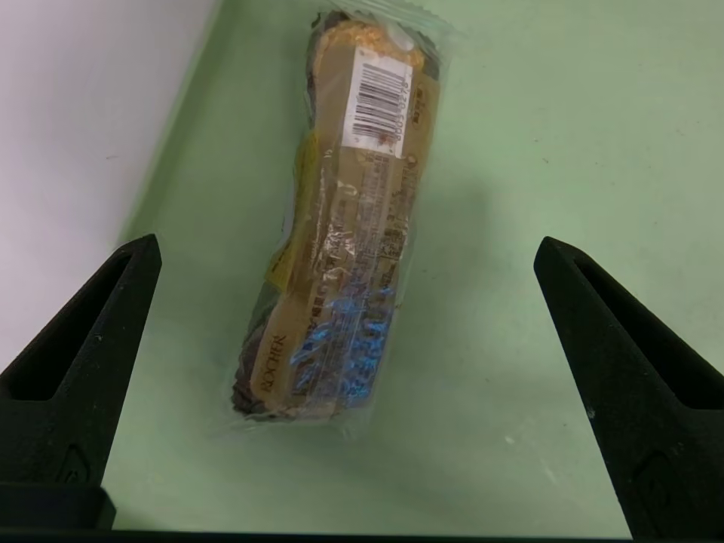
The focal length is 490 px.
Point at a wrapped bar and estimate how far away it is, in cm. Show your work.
Location: (345, 227)
Edge pixels: (293, 203), (409, 228)
Span in pixels = √((409 - 293)² + (228 - 203)²) = 119 px
Real span ≈ 3.2 cm
Depth = focal length · real span / span in pixels = 490 · 3.2 / 119 = 13.2 cm
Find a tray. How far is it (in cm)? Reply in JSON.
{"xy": [511, 468], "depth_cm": 16.0}
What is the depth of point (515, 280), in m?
0.157
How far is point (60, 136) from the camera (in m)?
0.171
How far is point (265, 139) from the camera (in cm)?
16.2
